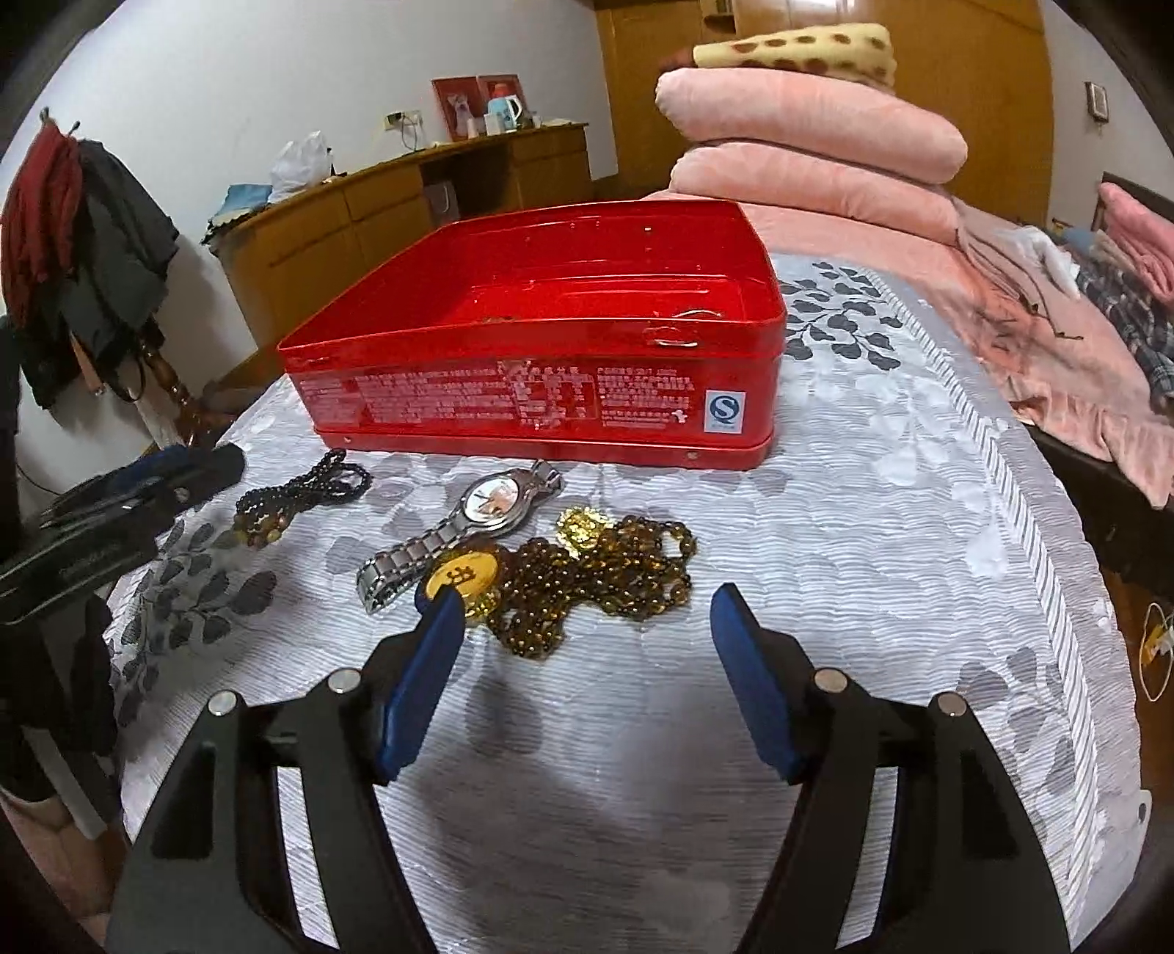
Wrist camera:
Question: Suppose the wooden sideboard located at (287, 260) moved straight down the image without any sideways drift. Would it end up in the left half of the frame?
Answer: Yes.

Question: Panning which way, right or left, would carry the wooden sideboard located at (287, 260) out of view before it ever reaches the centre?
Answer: Right.

